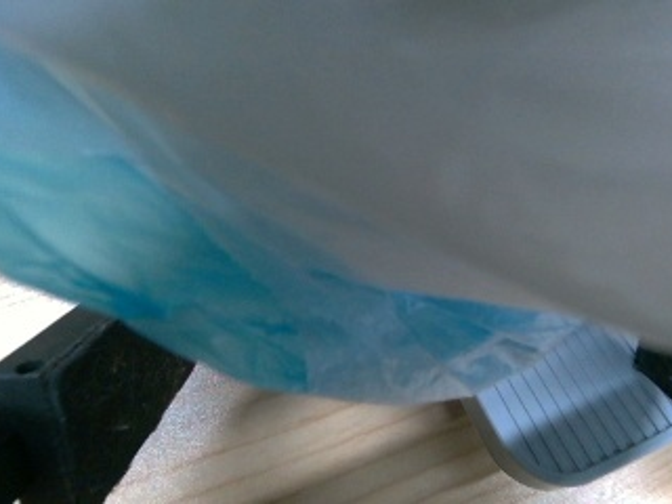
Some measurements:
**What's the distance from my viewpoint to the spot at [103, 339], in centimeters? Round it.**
6 cm

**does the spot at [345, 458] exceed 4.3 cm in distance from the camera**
yes

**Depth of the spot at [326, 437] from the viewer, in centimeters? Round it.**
11 cm

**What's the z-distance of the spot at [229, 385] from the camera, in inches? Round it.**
5 in

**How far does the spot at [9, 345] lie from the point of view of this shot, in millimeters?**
121 mm

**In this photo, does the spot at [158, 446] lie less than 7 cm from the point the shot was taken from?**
no

